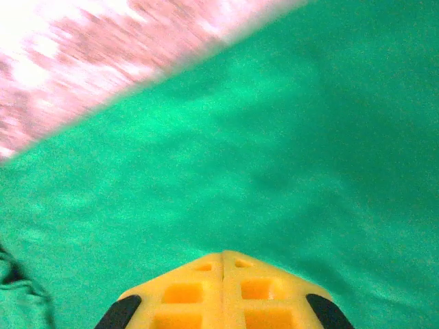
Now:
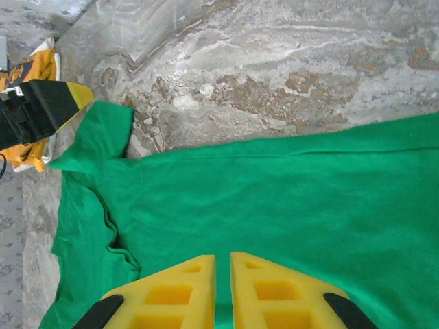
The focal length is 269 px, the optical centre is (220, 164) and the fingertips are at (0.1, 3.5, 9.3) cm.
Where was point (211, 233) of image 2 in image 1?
[107, 237]
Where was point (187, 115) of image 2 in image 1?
[39, 91]
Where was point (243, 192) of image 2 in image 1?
[123, 176]
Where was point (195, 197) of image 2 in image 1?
[74, 195]
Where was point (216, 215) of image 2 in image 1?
[103, 213]
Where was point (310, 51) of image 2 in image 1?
out of view
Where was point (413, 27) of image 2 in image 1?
out of view
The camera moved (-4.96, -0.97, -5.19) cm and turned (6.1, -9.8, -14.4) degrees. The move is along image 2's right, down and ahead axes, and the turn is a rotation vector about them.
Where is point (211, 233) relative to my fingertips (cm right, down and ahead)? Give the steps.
In image 1: (107, 237)
Lens distortion: small
Corrected for the turn = (107, 237) rotated by (-6.1, 9.8, 14.4) degrees = (138, 239)
Disparity in x = 138 - 211 = -73 px
Pixels from centre = 138 - 220 = -82 px
Depth = (focal length * move right - pixels from centre * move ahead) / disparity = (269 * (-4.96) - (-82) * (-5.19)) / (-73) = (-1334.24 - 425.58) / (-73) = -1759.82 / (-73) = 24.1 cm
Right of the camera = (x - centre x) * depth / focal length = (211 - 220) * 24.1 / 269 = -0.8 cm
Down from the camera = (y - centre y) * depth / focal length = (233 - 164) * 24.1 / 269 = 6.2 cm
Offset = (right, down, depth) - fingertips = (-0.8, 6.2, 24.1) - (0.1, 3.5, 9.3) = (-0.9, 2.7, 14.8) cm
Between the fingers? no
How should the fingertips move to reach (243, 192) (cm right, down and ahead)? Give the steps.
In image 1: (123, 176)
Lens distortion: small
Corrected for the turn = (123, 176) rotated by (-6.1, 9.8, 14.4) degrees = (168, 185)
Disparity in x = 168 - 243 = -75 px
Pixels from centre = 168 - 220 = -52 px
Depth = (focal length * move right - pixels from centre * move ahead) / disparity = (269 * (-4.96) - (-52) * (-5.19)) / (-75) = (-1334.24 - 269.88) / (-75) = -1604.12 / (-75) = 21.4 cm
Right of the camera = (x - centre x) * depth / focal length = (243 - 220) * 21.4 / 269 = 1.8 cm
Down from the camera = (y - centre y) * depth / focal length = (192 - 164) * 21.4 / 269 = 2.2 cm
Offset = (right, down, depth) - fingertips = (1.8, 2.2, 21.4) - (0.1, 3.5, 9.3) = (1.7, -1.3, 12.1) cm
Between the fingers? no
